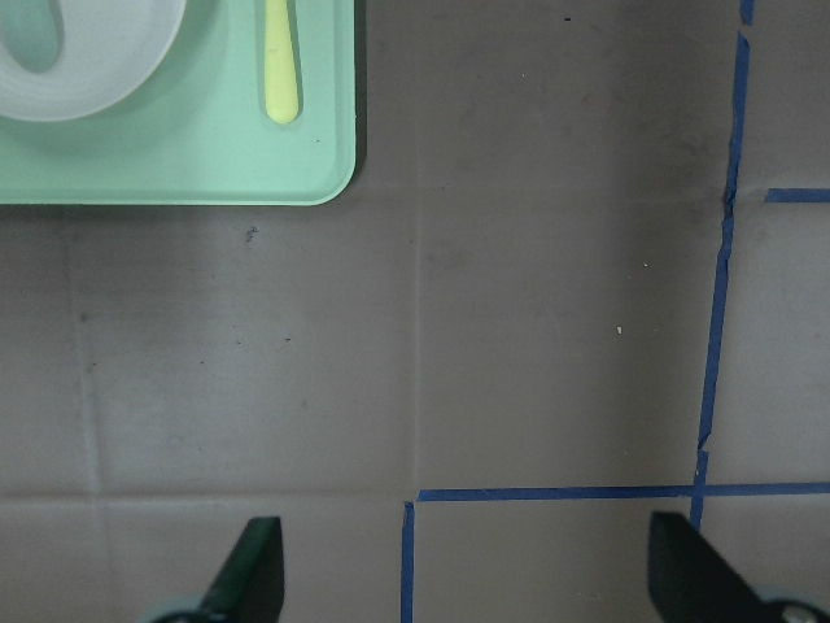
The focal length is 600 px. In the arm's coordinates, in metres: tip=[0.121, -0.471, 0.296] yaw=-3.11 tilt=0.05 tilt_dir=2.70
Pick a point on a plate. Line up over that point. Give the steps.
Plate: pixel (117, 42)
Going straight down, the gripper lands at: (417, 337)
Offset right in the image ≈ -0.199 m
Offset up in the image ≈ 0.214 m
Image right, in the arm's axes = (cos(yaw), sin(yaw)) = (cos(-3.11), sin(-3.11)) = (-1.000, -0.032)
Image up, in the arm's axes = (-sin(yaw), cos(yaw)) = (0.032, -1.000)
Move = offset right * image right + offset up * image up = -0.199 * (-1.000, -0.032) + 0.214 * (0.032, -1.000) = (0.206, -0.208) m
Goal = tip + move = (0.121, -0.471) + (0.206, -0.208) = (0.327, -0.679) m
Length of the move = sqrt(0.206^2 + (-0.208)^2) = 0.293 m
Lined up to begin with (within 0.02 m)? 0.293 >= 0.02, so no
